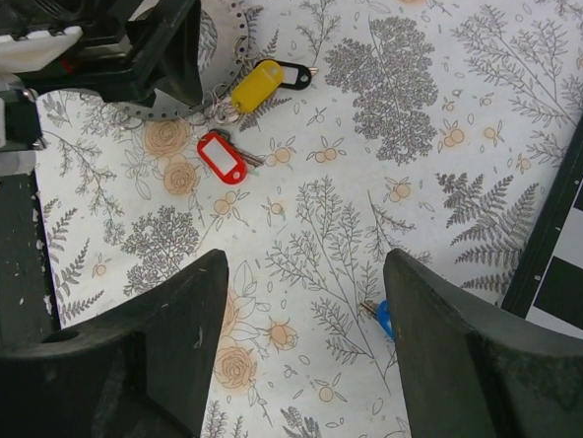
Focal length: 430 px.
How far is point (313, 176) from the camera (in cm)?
32.2
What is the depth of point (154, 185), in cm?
33.4
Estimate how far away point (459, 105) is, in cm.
32.7
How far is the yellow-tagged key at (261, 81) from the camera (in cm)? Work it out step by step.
Actual span: about 4.9 cm
Endpoints: (236, 108), (279, 64)
Span in the image = sqrt((279 - 236)^2 + (108 - 64)^2) = 62 px
Depth = focal length * actual span / span in the image = 430 * 4.9 / 62 = 34.0 cm
